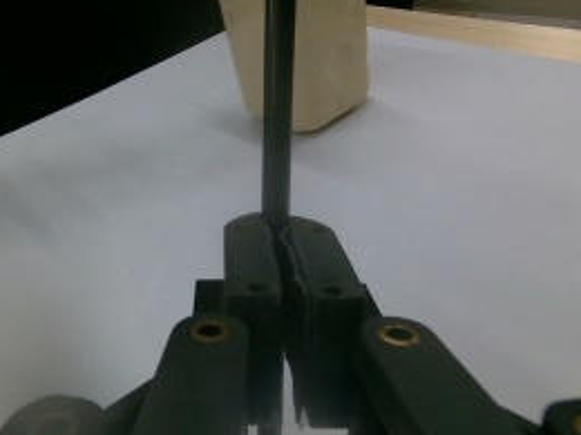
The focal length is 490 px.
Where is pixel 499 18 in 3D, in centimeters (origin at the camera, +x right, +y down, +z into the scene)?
(60.0, -57.8, 149.8)

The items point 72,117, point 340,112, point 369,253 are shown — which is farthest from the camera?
point 72,117

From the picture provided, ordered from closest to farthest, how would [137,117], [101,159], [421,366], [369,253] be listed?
[421,366] < [369,253] < [101,159] < [137,117]

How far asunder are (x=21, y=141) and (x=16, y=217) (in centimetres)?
15.3

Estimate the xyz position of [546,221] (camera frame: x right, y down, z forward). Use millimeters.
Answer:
(131, 2, 268)

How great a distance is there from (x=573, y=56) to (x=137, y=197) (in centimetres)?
37.4

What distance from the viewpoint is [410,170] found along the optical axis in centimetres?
32.1

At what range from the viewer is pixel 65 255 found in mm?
313

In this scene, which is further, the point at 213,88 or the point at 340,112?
the point at 213,88

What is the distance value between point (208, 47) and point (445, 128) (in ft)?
1.111

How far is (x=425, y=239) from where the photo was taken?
10.71 inches

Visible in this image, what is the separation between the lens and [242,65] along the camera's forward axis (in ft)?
1.218

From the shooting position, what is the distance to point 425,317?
23.2 cm

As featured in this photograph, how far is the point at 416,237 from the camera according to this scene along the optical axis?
0.274 meters

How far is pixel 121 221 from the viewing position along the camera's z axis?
0.332 metres

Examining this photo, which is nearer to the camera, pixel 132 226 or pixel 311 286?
pixel 311 286

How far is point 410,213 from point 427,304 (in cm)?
6.8

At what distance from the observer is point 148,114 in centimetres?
46.3

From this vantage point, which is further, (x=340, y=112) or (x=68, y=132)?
(x=68, y=132)

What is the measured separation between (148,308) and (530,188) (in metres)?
0.225

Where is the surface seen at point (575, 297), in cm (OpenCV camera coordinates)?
(12.5, 3.6, 22.9)

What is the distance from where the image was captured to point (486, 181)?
30.1cm

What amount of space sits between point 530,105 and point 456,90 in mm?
55
